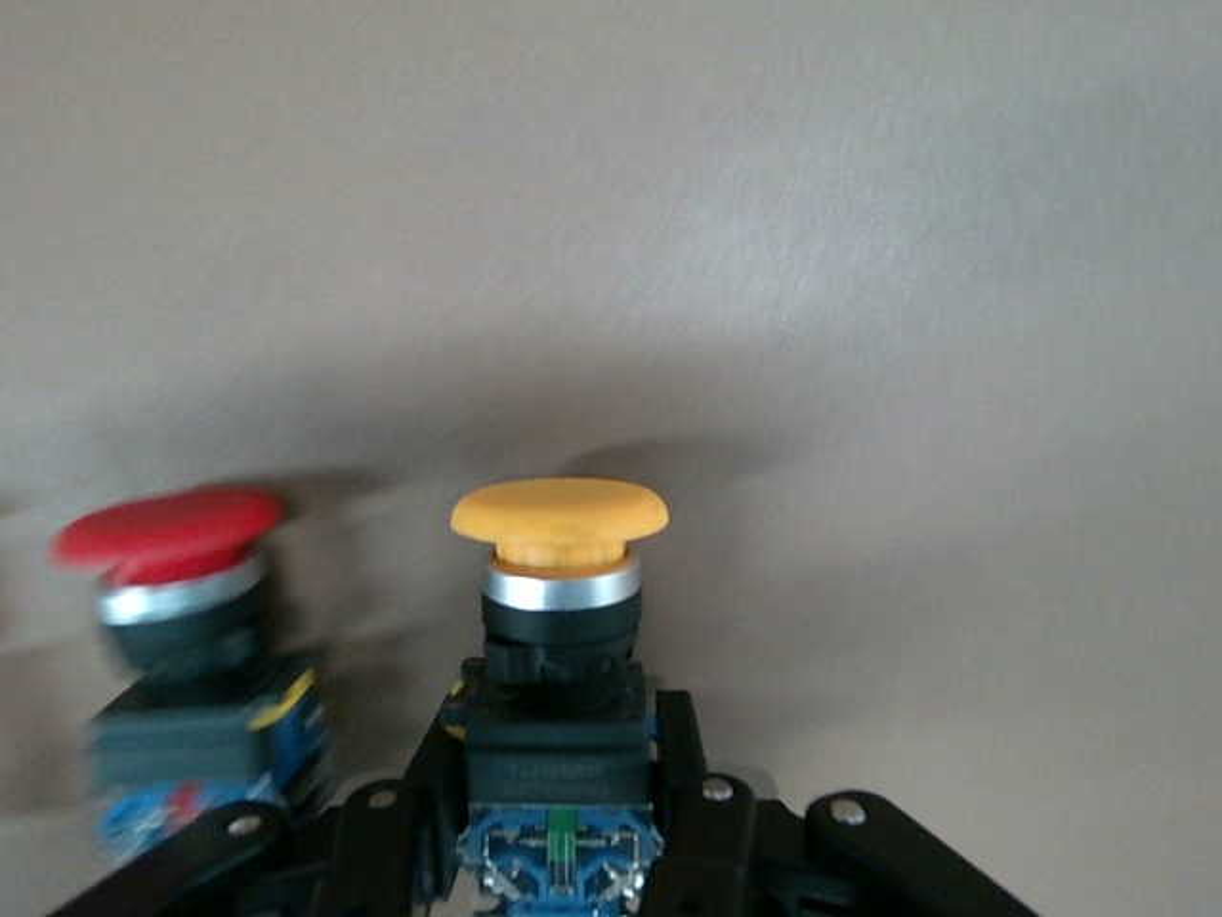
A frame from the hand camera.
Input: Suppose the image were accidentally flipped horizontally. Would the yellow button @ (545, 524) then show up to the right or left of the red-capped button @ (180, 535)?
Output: Left.
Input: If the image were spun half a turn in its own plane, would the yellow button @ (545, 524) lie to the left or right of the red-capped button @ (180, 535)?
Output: Left.
